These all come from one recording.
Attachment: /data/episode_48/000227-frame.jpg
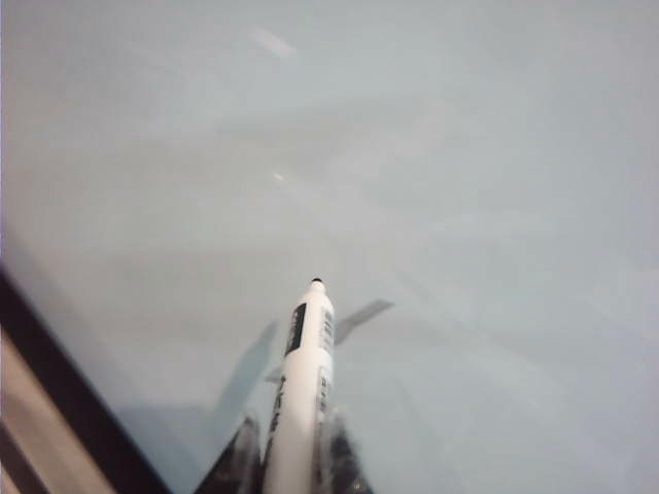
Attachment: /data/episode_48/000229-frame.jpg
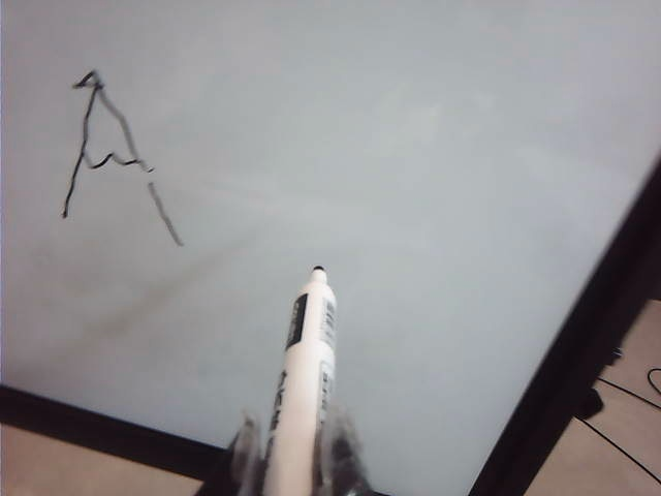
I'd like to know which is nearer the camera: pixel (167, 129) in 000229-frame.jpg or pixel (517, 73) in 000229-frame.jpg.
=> Pixel (517, 73) in 000229-frame.jpg.
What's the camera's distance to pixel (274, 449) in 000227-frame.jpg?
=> 10.1 cm.
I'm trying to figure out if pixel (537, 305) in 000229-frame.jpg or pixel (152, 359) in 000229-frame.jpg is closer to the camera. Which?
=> Pixel (537, 305) in 000229-frame.jpg.
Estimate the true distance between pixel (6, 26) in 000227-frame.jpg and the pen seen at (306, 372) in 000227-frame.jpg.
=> 46.7 cm.
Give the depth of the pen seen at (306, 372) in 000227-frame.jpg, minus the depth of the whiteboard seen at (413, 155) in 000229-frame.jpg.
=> -18.1 cm.
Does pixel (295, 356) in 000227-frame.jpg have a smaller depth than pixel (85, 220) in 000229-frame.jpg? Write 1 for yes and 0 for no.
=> 1
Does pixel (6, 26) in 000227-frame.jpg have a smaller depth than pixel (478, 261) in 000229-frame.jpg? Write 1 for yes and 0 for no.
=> 0
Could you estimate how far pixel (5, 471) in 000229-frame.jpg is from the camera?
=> 108.7 cm.
